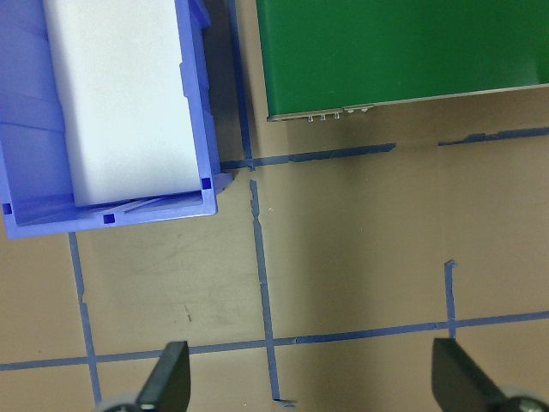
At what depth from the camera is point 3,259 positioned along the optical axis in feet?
1.736

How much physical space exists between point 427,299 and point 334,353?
0.142 metres

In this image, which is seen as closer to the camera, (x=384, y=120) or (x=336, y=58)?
(x=336, y=58)

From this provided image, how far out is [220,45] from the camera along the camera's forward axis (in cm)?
48.8

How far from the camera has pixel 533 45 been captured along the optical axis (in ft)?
1.345

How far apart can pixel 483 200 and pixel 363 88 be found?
0.730 feet

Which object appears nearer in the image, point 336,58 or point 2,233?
point 336,58

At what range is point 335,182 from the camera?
19.92 inches

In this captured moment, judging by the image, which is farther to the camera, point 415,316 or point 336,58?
point 415,316

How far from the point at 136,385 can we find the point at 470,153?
540 mm

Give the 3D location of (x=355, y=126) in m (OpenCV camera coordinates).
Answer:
(0.097, -0.100, 0.496)

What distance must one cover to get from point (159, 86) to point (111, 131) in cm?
8.1

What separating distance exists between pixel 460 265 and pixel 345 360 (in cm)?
19.8

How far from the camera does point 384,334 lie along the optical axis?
1.740 feet

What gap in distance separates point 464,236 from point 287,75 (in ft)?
0.995

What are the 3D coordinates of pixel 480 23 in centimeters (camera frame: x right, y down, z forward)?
(20.9, -18.9, 40.9)

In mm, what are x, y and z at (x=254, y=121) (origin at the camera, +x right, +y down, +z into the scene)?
(-30, -107, 499)

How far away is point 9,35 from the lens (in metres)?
0.408

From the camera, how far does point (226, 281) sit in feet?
1.727

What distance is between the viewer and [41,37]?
0.456 m

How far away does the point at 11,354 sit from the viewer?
54.6 cm
